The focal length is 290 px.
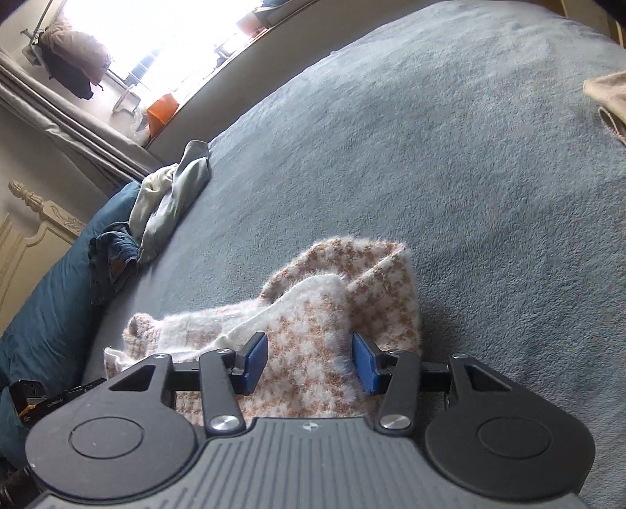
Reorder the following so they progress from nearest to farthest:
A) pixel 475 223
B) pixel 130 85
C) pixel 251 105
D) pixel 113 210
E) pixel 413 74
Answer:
pixel 475 223 → pixel 413 74 → pixel 113 210 → pixel 251 105 → pixel 130 85

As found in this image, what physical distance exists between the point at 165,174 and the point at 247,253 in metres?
0.574

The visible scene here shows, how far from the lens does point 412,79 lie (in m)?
0.340

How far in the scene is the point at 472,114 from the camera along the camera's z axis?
0.246 m

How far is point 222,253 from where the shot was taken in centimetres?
41.5

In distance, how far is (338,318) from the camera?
0.149 metres

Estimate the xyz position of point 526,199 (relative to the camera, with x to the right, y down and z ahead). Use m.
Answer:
(0.166, -0.054, 0.175)

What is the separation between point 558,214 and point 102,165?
6.225ft

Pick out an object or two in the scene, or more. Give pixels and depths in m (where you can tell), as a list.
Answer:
- teal pillow (51, 305)
- carved headboard (60, 219)
- beige garment (610, 102)
- sweater (375, 282): 0.164 m

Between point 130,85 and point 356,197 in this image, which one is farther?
point 130,85

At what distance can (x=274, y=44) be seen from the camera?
1088 mm

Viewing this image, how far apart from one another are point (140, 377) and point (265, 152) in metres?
0.497

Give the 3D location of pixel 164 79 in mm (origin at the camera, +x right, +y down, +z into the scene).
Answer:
(-1149, -1497, 1740)

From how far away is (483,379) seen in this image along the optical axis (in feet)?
0.235

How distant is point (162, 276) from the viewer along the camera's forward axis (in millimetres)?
536

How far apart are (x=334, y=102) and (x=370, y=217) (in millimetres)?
288

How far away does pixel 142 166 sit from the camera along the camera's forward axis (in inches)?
58.61

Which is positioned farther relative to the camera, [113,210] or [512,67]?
[113,210]
